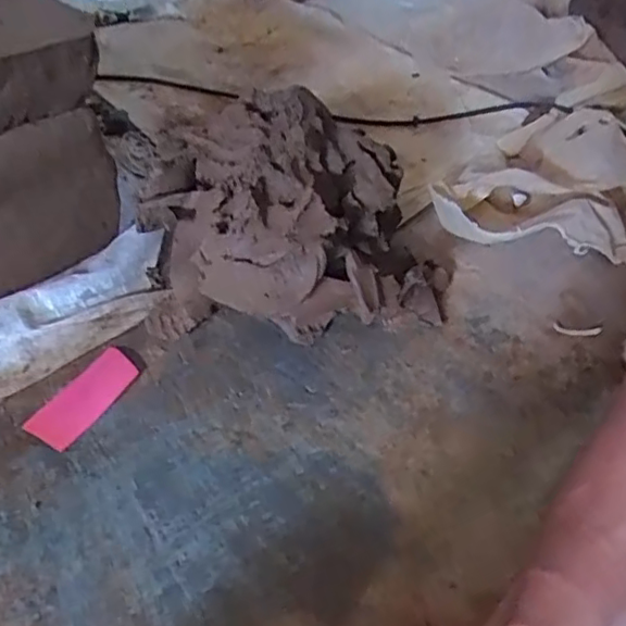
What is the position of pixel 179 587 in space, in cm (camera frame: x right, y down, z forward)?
(-9.9, 20.5, 48.7)

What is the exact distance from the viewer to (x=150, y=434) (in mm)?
574

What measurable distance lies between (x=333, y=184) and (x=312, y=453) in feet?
0.835

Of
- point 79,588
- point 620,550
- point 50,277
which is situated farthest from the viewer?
point 50,277

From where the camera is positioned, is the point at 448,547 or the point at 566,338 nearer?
the point at 448,547

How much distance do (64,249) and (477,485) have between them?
461 millimetres

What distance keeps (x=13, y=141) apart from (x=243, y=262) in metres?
0.228

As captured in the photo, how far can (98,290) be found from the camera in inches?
26.11

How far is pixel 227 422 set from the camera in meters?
0.583

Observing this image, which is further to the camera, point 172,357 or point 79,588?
point 172,357

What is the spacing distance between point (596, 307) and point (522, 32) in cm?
54.7

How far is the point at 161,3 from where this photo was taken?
47.35 inches

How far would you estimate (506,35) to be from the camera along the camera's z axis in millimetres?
1021

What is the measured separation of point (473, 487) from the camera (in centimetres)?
55.1

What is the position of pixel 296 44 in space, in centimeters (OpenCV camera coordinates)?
(-2.8, -44.0, 106.8)

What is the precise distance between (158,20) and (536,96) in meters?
0.663

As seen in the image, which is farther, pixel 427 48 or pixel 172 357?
pixel 427 48

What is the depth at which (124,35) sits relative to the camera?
118.1cm

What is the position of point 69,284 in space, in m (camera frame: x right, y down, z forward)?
(-0.246, -0.029, 0.660)

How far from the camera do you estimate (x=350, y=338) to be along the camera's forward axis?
650 mm

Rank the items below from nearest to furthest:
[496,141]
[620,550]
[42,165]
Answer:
[620,550]
[42,165]
[496,141]

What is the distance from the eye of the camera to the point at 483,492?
0.548m

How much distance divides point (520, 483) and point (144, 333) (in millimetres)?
376
